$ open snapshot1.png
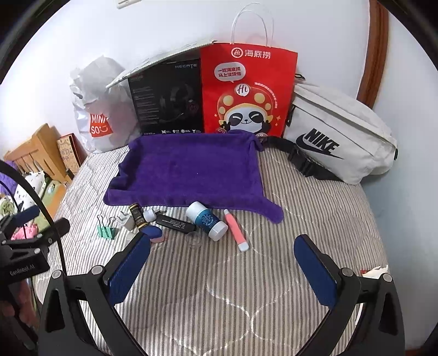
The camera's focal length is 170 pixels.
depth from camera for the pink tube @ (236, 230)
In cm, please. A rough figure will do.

29 cm.

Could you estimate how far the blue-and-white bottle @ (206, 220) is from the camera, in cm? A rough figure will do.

28 cm.

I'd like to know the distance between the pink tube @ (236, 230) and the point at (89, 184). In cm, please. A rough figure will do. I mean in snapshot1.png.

43 cm.

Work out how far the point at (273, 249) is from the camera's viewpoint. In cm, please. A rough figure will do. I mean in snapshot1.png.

28 cm.

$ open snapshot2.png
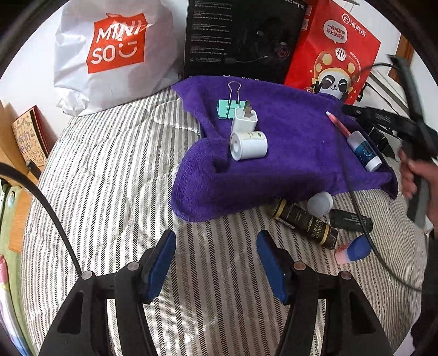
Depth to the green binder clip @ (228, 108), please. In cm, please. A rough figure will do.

21 cm.

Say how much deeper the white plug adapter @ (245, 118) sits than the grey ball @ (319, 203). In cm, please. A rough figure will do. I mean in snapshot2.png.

3 cm.

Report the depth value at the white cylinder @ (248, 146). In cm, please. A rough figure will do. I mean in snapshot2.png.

16 cm.

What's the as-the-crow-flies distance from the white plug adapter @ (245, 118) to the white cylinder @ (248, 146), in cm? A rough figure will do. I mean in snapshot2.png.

4 cm.

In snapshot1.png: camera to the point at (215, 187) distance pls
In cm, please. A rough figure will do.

36 cm.

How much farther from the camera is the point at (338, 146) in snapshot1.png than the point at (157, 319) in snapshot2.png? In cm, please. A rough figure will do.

24 cm.

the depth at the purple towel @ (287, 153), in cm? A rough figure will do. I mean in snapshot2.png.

19 cm.

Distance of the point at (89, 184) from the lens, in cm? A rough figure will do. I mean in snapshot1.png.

38 cm.

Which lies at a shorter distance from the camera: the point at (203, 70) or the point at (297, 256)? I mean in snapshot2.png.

The point at (297, 256).

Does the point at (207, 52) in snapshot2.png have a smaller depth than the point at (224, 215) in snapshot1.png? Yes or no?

Yes.

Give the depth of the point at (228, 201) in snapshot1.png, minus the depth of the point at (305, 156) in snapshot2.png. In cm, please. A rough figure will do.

12 cm.

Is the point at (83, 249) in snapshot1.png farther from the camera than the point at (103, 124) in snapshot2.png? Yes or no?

Yes.

